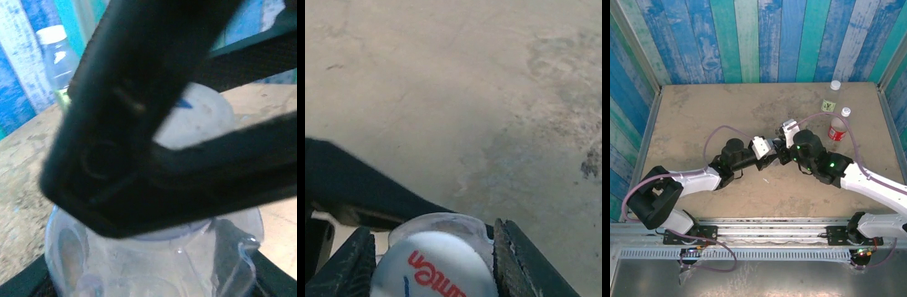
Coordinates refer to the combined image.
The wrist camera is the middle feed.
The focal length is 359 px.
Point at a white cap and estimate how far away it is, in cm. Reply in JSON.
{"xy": [432, 294], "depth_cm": 8.1}
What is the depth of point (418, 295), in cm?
8.1
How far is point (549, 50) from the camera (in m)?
0.432
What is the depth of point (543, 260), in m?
0.071
